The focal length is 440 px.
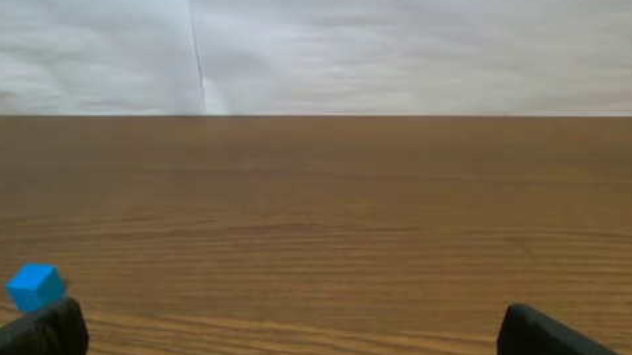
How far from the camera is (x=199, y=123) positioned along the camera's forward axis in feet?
2.073

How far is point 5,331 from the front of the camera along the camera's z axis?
0.244 feet

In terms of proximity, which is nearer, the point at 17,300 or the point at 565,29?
the point at 17,300

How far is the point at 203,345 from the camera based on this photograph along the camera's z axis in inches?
11.78

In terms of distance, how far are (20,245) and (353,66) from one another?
44.7cm

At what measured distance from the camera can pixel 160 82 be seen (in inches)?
25.10

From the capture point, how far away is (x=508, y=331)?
96 millimetres

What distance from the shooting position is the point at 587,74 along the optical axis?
58.0 centimetres

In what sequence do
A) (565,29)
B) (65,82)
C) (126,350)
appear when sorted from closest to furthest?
(126,350)
(565,29)
(65,82)

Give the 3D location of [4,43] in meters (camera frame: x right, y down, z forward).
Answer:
(-0.467, -0.202, 0.626)

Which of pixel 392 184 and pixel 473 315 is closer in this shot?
pixel 473 315

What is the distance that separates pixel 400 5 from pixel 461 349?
419mm

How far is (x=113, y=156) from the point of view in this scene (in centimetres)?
54.9

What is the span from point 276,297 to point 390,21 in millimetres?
391

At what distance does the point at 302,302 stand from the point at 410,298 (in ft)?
0.271

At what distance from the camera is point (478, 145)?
55.0 cm

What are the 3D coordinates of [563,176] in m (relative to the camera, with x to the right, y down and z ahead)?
(0.266, 0.000, 0.482)

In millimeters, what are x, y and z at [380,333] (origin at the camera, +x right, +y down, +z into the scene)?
(46, 111, 307)

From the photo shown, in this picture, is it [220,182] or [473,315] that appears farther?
[220,182]

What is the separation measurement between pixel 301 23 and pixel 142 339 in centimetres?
43.4

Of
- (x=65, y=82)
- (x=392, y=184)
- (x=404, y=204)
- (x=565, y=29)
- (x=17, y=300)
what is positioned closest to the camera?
(x=17, y=300)

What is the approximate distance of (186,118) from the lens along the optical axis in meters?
0.648

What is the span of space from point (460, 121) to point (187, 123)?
0.387m
